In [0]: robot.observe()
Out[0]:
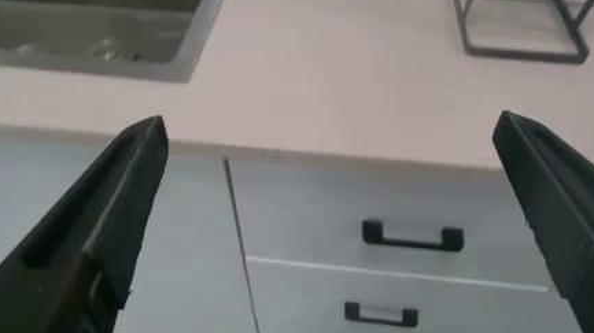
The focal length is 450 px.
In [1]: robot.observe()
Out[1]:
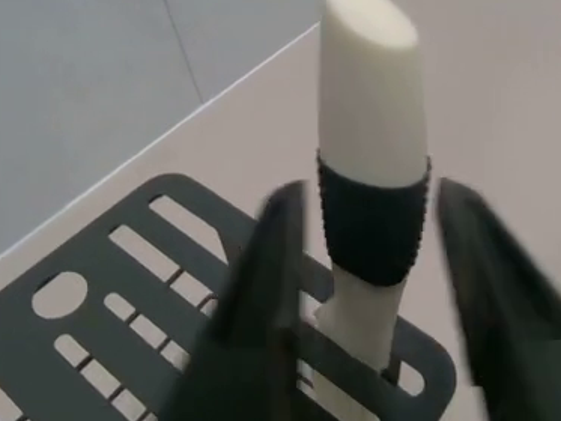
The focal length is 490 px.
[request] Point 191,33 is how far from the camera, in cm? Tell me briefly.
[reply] 55.6 cm.
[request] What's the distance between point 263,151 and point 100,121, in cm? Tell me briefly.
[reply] Looks like 16.5 cm.
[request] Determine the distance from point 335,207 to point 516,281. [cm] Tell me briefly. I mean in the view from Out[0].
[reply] About 25.5 cm, straight-line.
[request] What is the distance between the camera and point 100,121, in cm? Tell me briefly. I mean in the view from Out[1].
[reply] Roughly 51.2 cm.
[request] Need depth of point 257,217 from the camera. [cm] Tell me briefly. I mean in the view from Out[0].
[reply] Around 43.9 cm.
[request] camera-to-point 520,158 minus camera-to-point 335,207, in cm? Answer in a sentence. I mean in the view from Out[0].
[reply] That's about -29.7 cm.
